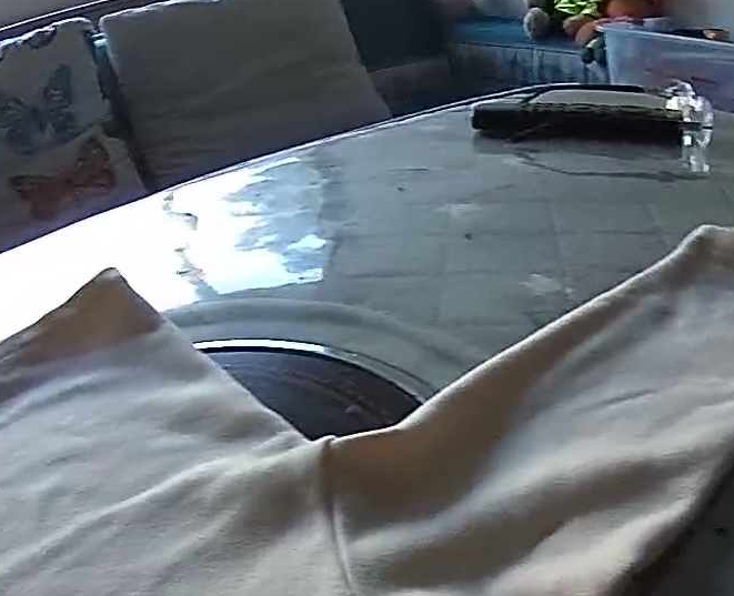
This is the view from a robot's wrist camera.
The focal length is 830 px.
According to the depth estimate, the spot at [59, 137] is 1.66 m from the camera.
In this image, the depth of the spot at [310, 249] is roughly 0.44 m.
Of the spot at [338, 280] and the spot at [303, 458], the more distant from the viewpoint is the spot at [338, 280].
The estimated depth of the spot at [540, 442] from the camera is 0.25 m.
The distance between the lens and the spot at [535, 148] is 0.59 m.
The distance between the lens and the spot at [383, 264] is 0.41 m.
